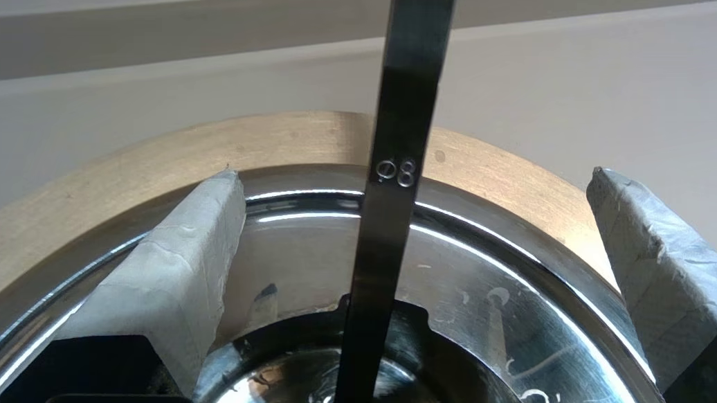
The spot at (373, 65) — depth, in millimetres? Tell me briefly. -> The spot at (373, 65) lies at roughly 211 millimetres from the camera.
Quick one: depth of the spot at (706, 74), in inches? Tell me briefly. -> From where the picture was taken, the spot at (706, 74) is about 8.9 inches away.
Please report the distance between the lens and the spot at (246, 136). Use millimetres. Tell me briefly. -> Seen from the camera, the spot at (246, 136) lies at a depth of 175 millimetres.
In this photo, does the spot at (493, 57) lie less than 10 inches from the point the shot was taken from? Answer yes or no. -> Yes.
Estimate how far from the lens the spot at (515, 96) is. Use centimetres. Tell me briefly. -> The distance between the lens and the spot at (515, 96) is 20.9 centimetres.
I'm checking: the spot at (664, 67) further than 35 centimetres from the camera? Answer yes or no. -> No.
